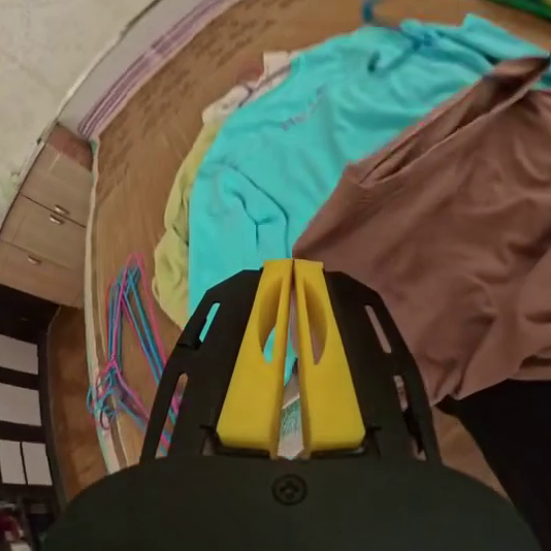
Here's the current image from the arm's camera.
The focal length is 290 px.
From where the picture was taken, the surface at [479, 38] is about 343 mm away.
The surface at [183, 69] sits 1255 mm from the camera.
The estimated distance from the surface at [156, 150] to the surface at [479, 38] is 1037 mm.
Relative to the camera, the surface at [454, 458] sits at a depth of 688 mm.
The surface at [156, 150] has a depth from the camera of 976 mm.
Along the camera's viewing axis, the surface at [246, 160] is 546 mm out.
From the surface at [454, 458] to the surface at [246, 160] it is 1013 mm.
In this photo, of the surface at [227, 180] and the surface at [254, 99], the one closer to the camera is the surface at [227, 180].
